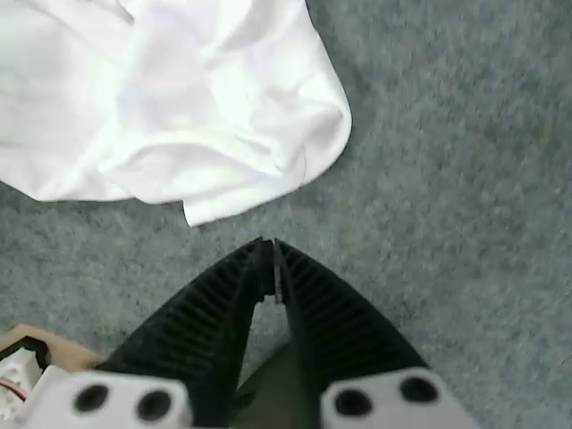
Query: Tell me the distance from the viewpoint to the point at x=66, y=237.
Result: Approx. 0.252 m
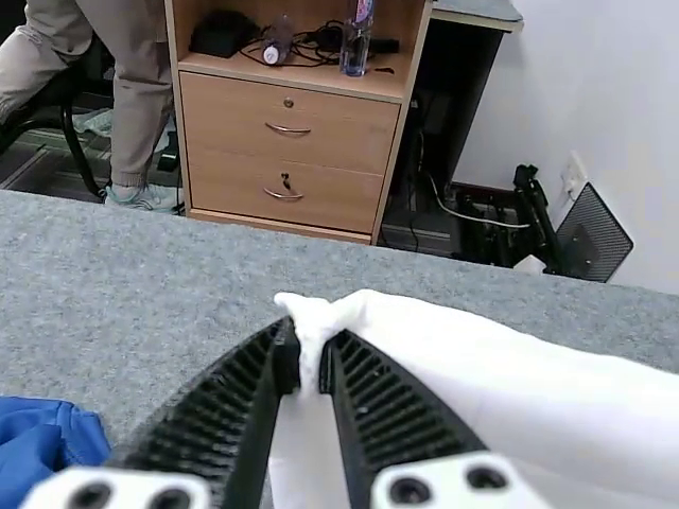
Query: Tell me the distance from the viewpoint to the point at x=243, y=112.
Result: Approx. 1.081 m
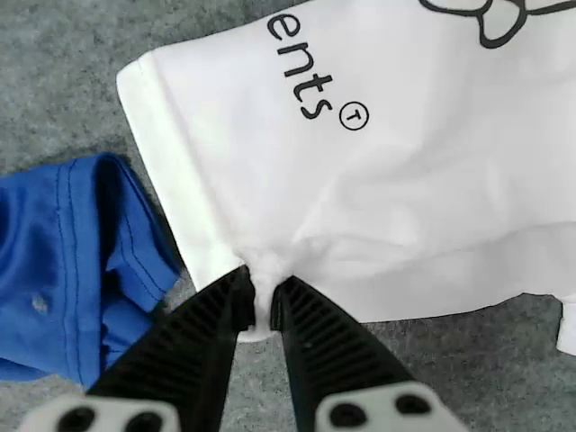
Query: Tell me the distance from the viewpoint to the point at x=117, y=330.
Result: Approx. 0.198 m
